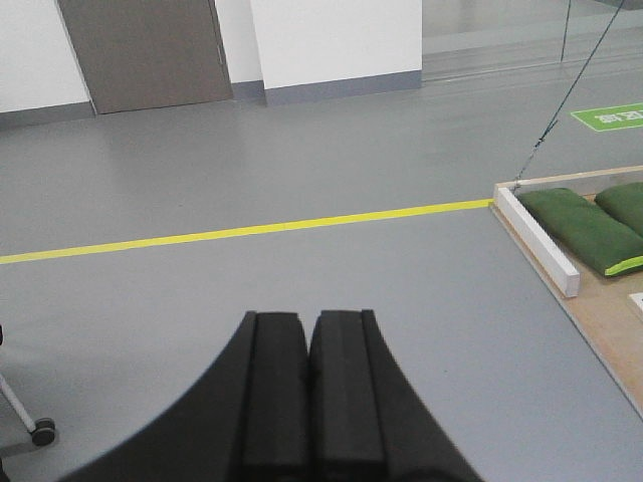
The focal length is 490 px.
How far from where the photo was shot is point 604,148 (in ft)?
6.84

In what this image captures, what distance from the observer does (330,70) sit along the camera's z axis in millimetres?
2943

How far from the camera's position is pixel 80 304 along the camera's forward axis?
1.59m

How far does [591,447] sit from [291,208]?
4.103 feet

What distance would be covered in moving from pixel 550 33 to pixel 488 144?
4.205ft

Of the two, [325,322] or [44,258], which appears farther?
[44,258]

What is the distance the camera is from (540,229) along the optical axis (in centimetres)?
147.3

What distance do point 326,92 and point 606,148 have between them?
5.037 ft

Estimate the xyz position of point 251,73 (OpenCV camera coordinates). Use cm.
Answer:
(-37.1, -92.4, 317.7)

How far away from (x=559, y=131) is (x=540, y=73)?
83.4 centimetres

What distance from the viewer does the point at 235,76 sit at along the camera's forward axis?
3189 mm

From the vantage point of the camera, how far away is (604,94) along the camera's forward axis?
8.346 ft

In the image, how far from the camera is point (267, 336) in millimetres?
121

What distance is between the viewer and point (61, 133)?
307.3 cm

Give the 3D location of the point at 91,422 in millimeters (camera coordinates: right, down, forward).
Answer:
(-517, 484, 1191)

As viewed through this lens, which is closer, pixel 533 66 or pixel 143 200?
pixel 143 200

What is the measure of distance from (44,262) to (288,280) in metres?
0.94

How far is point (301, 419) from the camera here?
0.314 ft

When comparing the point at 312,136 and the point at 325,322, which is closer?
the point at 325,322

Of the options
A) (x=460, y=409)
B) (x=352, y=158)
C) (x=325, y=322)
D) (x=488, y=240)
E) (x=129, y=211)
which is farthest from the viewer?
(x=352, y=158)

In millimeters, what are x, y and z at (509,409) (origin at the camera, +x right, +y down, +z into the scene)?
(433, 413, 1085)

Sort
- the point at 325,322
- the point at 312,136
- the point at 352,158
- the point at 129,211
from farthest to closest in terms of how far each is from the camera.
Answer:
the point at 312,136, the point at 352,158, the point at 129,211, the point at 325,322

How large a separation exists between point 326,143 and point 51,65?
6.236ft
